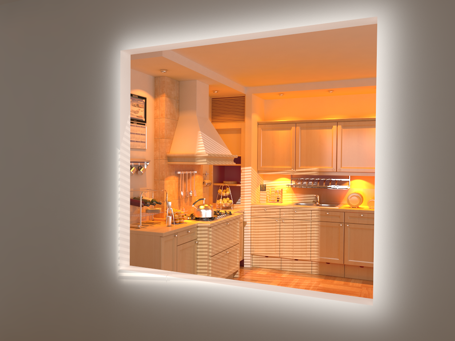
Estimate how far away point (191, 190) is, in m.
5.212
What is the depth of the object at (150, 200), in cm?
443.8
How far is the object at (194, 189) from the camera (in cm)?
532.0
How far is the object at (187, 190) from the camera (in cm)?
513.7
